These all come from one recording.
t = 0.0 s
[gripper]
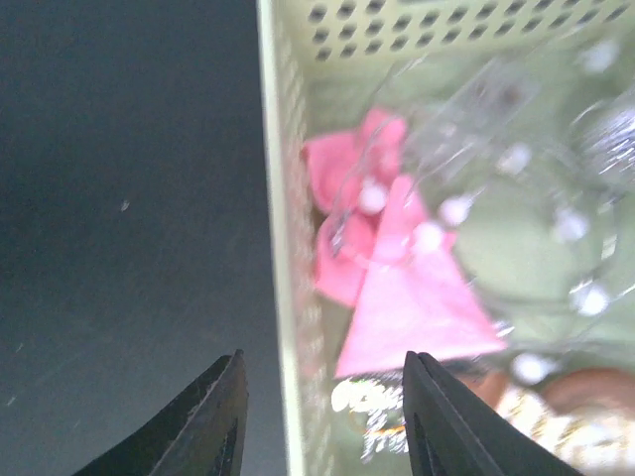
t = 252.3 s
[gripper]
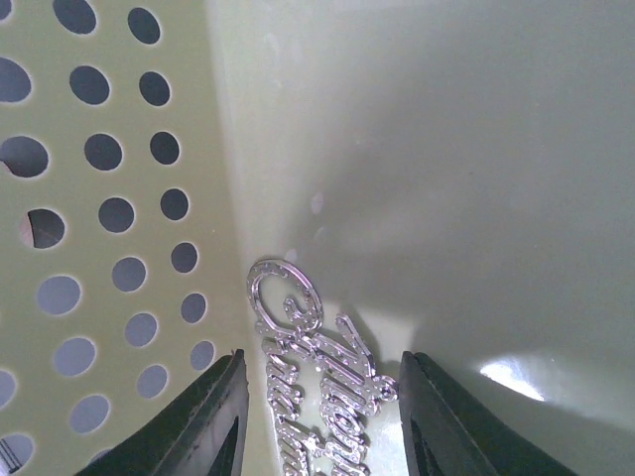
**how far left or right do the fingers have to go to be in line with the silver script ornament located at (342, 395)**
Should be 0.2 inches to the right.

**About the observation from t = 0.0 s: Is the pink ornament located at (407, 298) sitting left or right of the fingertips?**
Right, that's it.

